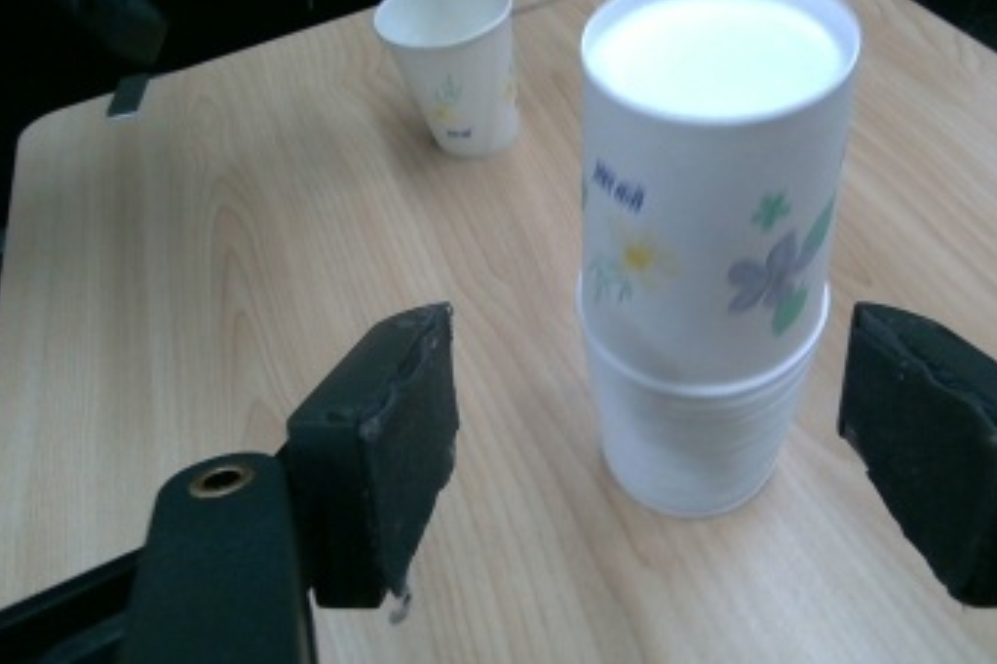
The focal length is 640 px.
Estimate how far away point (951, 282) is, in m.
0.30
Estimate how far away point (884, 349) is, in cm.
8.7
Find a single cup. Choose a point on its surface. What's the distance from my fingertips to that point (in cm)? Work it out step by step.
Where the fingertips would meet: at (648, 349), depth ≈ 11.2 cm
Single cup: at (451, 62), depth ≈ 32.0 cm
Forward = object depth - fingertip depth = 32.0 - 11.2 = 20.8 cm
Right of the fingertips ≈ -8.3 cm
Down from the fingertips ≈ -13.3 cm
Distance = √(forward² + right² + down²) = √(20.8² + (-8.3)² + (-13.3)²) = 26.0 cm
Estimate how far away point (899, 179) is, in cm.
34.2
